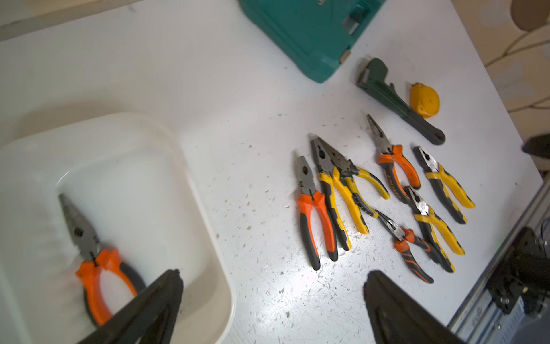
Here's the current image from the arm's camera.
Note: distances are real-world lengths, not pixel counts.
Can you measure pixel 438,197 to pixel 467,224?
Answer:
9.2 cm
Is the box at pixel 155,229 less than 10 cm away from where the picture was taken? (yes/no)
Don't guess: give 'null' if it isn't shown.
Answer:
no
